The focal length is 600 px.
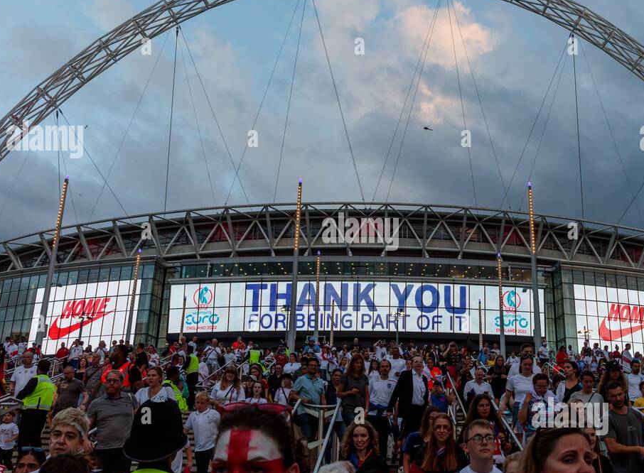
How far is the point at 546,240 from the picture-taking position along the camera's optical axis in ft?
197

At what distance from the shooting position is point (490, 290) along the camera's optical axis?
5537 cm

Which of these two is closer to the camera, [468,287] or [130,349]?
[130,349]

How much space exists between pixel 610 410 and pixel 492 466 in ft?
9.30

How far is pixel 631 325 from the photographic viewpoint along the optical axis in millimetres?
55426

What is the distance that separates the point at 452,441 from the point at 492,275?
52.6 meters

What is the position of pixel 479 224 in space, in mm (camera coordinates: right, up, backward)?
(15826, 1165, -59985)

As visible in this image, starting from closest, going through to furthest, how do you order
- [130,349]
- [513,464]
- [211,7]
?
[513,464] < [130,349] < [211,7]

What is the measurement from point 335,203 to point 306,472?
186 ft

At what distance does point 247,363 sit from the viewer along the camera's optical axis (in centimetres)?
2254

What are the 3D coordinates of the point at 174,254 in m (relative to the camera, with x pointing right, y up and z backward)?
(-14.76, -1.88, -61.80)

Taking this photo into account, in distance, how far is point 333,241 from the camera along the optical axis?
191ft

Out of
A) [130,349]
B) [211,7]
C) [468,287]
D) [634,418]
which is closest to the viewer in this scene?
[634,418]

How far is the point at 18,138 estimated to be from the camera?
165ft

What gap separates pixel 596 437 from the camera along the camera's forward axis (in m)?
6.95

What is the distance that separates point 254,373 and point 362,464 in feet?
34.9

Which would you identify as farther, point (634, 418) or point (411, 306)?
point (411, 306)

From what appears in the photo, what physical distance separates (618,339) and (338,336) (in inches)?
1040

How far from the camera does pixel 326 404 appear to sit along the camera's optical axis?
463 inches

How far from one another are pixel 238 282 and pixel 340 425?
157ft

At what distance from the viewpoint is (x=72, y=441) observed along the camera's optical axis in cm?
548

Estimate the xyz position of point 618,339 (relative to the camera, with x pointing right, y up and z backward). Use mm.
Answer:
(27972, -9743, -54988)

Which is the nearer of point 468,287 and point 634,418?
point 634,418
